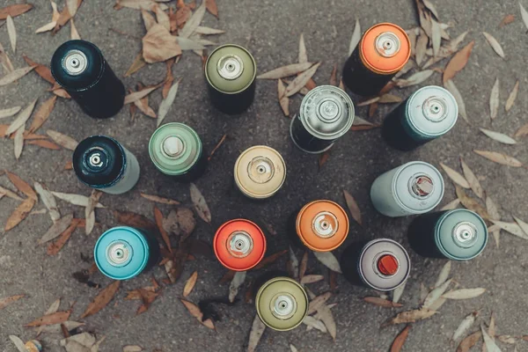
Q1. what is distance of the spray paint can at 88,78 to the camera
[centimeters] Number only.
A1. 72.3

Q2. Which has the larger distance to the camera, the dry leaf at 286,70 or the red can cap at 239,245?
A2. dry leaf

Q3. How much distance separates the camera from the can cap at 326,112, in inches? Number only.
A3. 28.3

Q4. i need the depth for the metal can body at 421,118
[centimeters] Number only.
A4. 73.6

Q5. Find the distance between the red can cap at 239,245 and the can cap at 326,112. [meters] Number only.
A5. 0.192

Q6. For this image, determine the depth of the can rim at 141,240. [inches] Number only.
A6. 28.9

